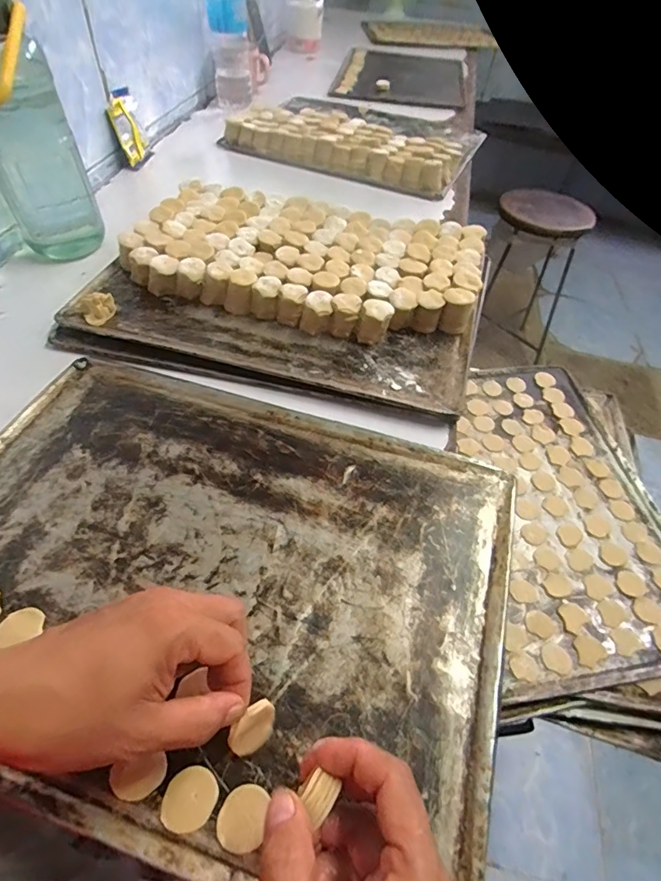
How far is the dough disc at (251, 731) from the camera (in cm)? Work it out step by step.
Edges: (273, 705), (233, 753)
Real span ≈ 3.8 cm
Apparent span = √((273 - 233)² + (753 - 705)²) = 62 px
Focal length ≈ 460 px
Distance from the camera = focal length × real span / apparent span = 460 × 3.8 / 62 = 28.2 cm
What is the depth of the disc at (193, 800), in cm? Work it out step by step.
Edges: (189, 766), (189, 834)
Real span ≈ 3.9 cm
Apparent span = 834 - 766 = 68 px
Distance from the camera = focal length × real span / apparent span = 460 × 3.9 / 68 = 26.4 cm
